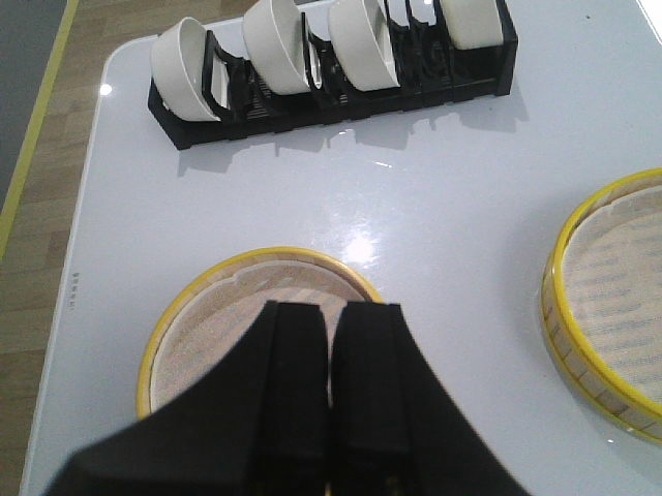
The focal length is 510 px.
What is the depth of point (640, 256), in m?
0.434
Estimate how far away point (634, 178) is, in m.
0.432
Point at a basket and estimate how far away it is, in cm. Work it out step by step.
Location: (611, 300)
Endpoints: (601, 189), (601, 412)
Span in pixels = 412 - 189 = 223 px
Actual span ~ 18.1 cm
Distance = focal length * actual span / span in pixels = 510 * 18.1 / 223 = 41.4 cm
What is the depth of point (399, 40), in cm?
61.3
